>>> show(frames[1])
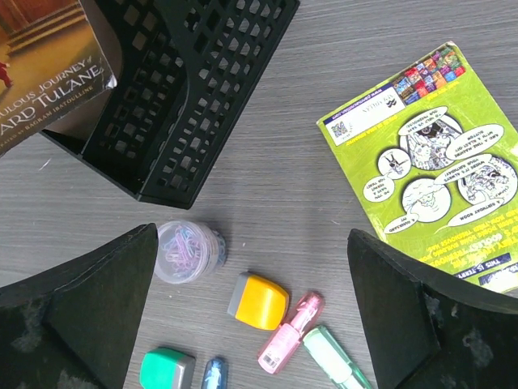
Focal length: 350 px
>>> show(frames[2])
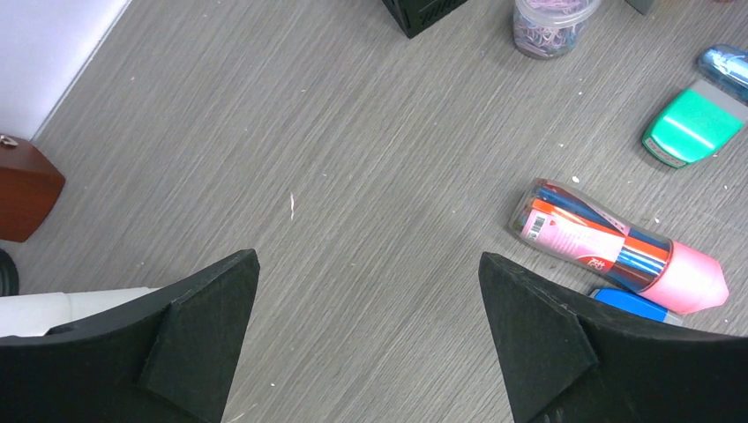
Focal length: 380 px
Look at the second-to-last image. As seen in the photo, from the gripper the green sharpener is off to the left.
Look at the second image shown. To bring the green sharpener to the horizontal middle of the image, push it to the left.
